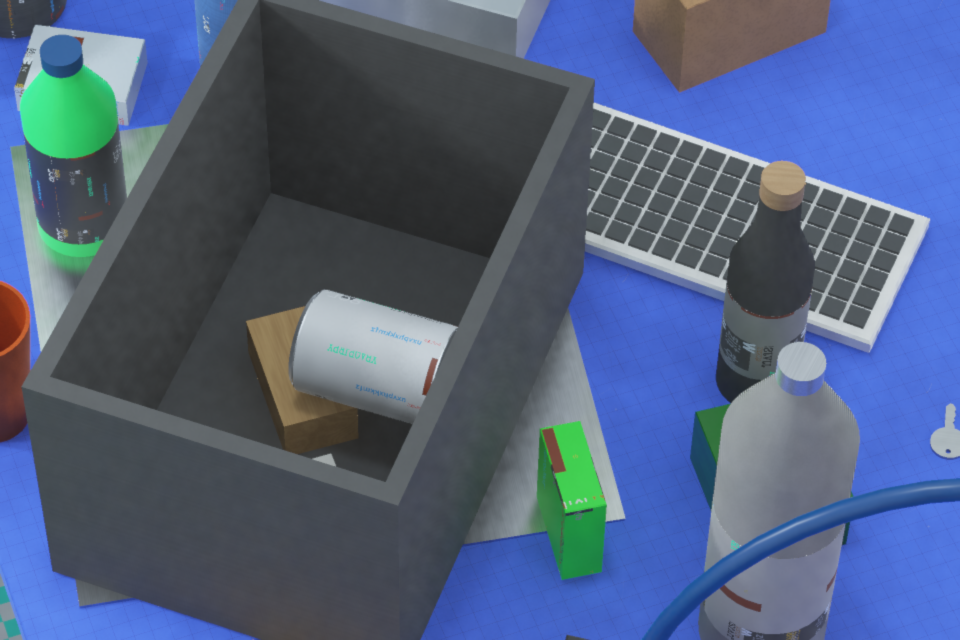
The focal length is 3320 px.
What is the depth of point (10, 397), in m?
2.339
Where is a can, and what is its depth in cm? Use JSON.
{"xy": [367, 354], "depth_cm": 229.2}
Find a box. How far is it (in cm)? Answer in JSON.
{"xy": [571, 500], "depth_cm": 225.2}
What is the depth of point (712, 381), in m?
2.423
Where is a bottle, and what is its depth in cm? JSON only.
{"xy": [772, 484], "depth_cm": 208.5}
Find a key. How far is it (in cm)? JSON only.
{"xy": [947, 437], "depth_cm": 239.2}
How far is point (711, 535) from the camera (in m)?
2.193
